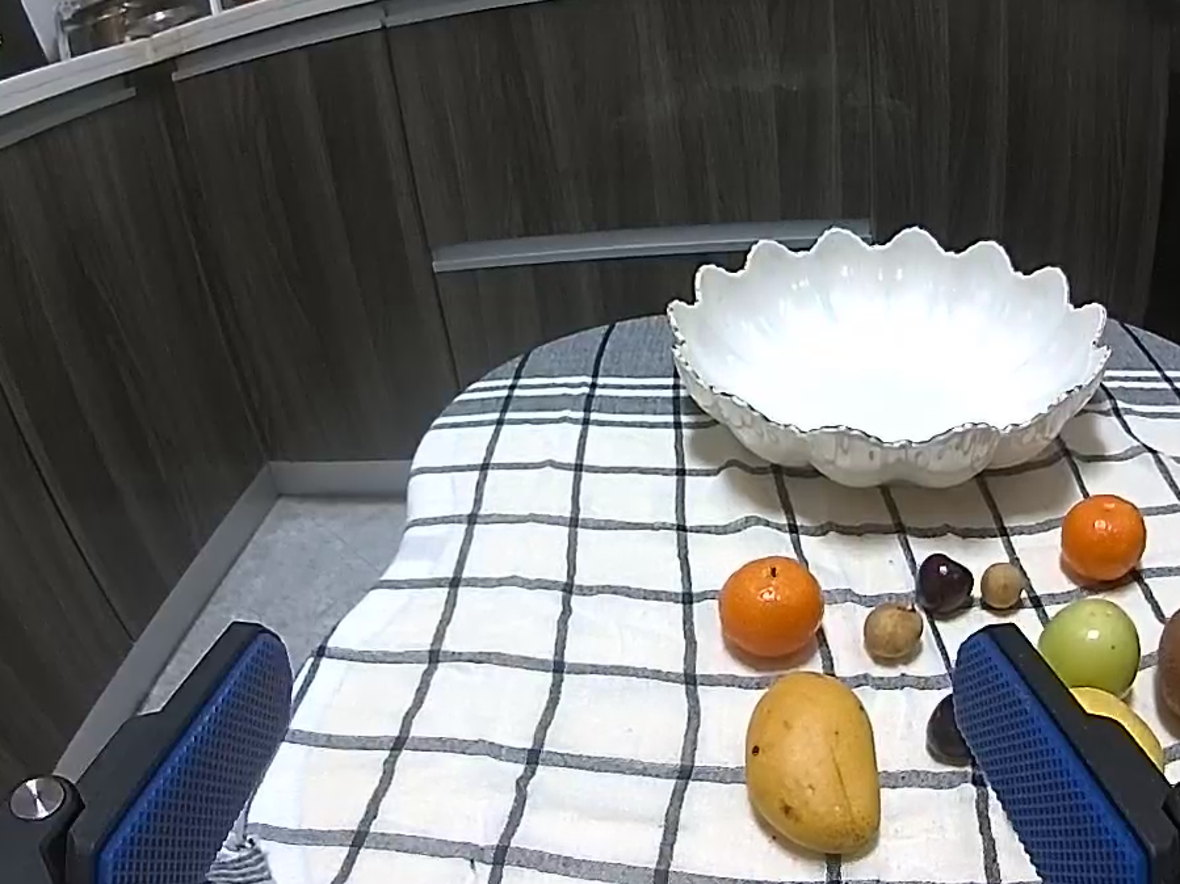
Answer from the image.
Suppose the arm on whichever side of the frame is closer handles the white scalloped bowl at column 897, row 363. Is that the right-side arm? Yes
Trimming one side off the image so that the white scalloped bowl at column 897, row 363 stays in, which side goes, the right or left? Left
